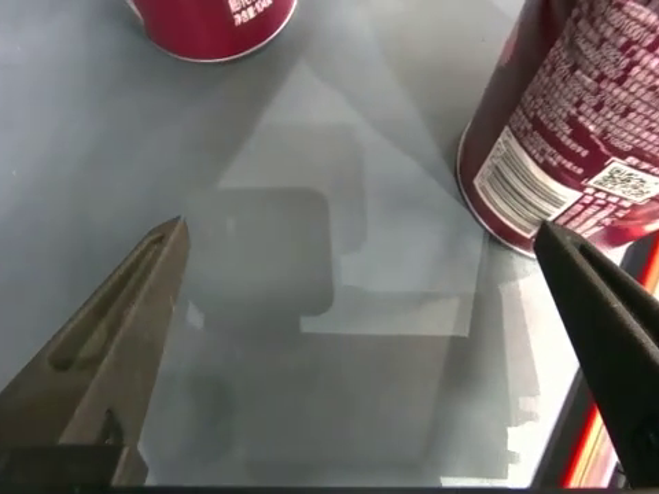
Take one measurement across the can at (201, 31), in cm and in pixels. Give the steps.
Real size: about 5.6 cm
Opposite edges: (146, 31), (280, 31)
Size in the image = 280 - 146 = 134 px
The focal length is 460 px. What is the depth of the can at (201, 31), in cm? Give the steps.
Depth = focal length * real size / size in the image = 460 * 5.6 / 134 = 19.2 cm
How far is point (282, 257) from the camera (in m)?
0.165
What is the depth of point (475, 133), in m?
0.141
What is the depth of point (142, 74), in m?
0.193
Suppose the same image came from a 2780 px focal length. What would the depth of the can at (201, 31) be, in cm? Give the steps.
Depth = focal length * real size / size in the image = 2780 * 5.6 / 134 = 116.2 cm
